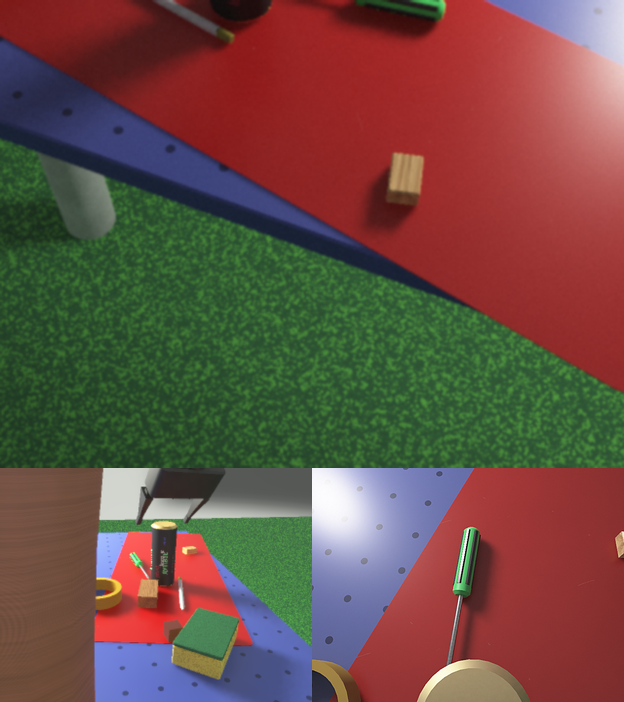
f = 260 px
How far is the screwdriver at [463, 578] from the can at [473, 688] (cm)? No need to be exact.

15 centimetres.

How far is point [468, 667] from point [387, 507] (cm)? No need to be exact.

25 centimetres.

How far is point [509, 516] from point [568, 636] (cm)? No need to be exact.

15 centimetres.

